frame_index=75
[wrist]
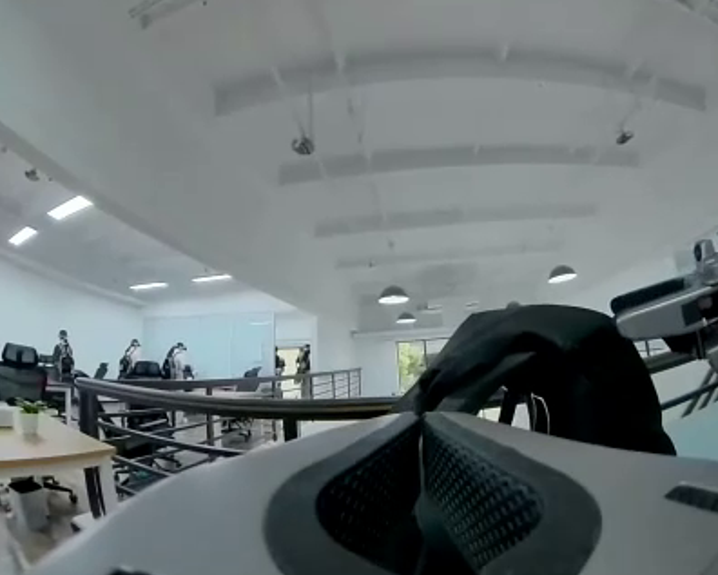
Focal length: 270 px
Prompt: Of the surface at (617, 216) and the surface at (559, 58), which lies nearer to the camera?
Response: the surface at (559, 58)

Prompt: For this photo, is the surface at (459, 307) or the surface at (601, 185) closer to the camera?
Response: the surface at (601, 185)

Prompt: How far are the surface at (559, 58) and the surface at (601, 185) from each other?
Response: around 2.62 m

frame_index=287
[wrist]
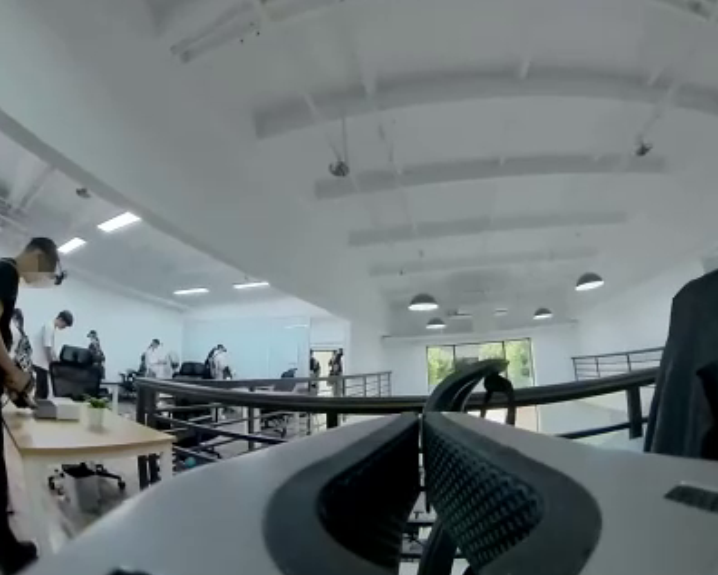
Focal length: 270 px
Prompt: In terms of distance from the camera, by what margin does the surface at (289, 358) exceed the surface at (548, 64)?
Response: around 4.27 m

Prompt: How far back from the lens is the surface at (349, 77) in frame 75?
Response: around 2.10 m

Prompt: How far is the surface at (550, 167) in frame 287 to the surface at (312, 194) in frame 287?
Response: around 3.40 m

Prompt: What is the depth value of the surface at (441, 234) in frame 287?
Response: around 4.63 m

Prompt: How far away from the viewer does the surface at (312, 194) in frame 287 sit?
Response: around 4.00 m

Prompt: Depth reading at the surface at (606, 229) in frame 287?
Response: around 3.72 m

